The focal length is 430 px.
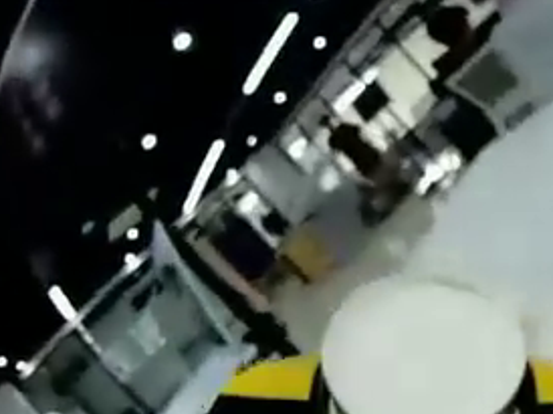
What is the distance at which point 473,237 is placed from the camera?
706 millimetres

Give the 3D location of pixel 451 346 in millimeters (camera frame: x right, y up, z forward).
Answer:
(43, -37, 99)

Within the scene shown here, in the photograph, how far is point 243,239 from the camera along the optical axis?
20.796ft

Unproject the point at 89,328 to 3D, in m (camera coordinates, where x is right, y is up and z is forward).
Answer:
(-2.656, -1.618, 5.314)

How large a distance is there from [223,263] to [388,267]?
10.819ft

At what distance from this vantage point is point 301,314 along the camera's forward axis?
485.2 centimetres

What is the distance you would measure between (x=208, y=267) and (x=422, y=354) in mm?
761

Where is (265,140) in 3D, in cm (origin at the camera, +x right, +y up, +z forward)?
(-19.2, 103.1, 672.0)

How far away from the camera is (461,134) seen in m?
4.03

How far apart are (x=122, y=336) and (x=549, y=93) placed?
5689 millimetres

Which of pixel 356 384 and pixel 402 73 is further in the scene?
pixel 402 73

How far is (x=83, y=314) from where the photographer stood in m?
5.37

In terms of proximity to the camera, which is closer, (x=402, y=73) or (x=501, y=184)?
(x=501, y=184)

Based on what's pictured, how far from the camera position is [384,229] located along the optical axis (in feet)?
16.30

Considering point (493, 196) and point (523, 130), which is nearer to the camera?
point (493, 196)

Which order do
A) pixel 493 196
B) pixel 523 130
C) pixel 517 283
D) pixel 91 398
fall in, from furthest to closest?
pixel 91 398 > pixel 523 130 > pixel 493 196 > pixel 517 283

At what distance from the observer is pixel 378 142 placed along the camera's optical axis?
525.3 cm

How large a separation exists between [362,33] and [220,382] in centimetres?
556.3

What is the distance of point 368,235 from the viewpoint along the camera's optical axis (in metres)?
5.15

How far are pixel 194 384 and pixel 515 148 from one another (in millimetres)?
914

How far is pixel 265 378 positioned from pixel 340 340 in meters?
0.02

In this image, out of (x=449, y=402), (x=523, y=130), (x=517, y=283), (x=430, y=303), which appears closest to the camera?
(x=449, y=402)

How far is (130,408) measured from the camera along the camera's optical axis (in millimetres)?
5016
